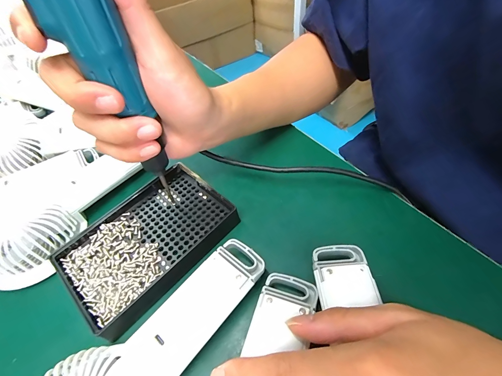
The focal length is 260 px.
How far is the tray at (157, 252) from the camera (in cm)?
22.9
